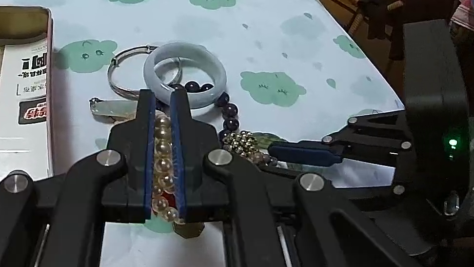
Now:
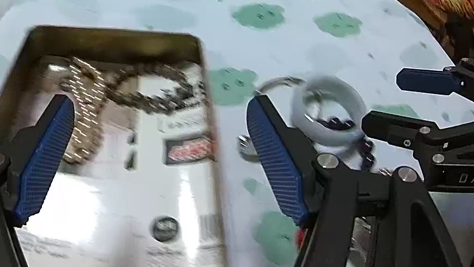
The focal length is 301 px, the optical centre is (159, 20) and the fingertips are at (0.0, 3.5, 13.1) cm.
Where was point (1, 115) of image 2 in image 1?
out of view
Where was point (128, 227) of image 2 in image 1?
out of view
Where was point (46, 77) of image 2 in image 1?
out of view
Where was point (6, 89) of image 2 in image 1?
out of view
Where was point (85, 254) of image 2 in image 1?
out of view
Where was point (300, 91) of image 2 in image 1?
[153, 56]
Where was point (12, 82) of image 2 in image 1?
out of view
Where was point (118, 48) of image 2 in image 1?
out of view
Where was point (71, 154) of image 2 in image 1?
out of view
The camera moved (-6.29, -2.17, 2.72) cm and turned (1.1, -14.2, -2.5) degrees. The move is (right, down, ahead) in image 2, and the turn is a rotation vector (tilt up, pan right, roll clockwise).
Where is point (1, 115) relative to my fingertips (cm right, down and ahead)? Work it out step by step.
Match in image 1: out of view, so can't triangulate
Depth ≈ 18.7 cm
Right of the camera ≈ -11.3 cm
Down from the camera ≈ 6.8 cm
From the fingertips = (right, down, depth) − fingertips = (-11.3, 6.8, 18.7) − (0.0, 3.5, 13.1) = (-11.3, 3.3, 5.6) cm
Between the fingers? no
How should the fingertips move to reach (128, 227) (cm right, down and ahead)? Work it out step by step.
Match in image 1: out of view, so can't triangulate
Depth ≈ 15.8 cm
Right of the camera ≈ -2.0 cm
Down from the camera ≈ 13.2 cm
From the fingertips = (right, down, depth) − fingertips = (-2.0, 13.2, 15.8) − (0.0, 3.5, 13.1) = (-2.0, 9.7, 2.7) cm
Between the fingers? no
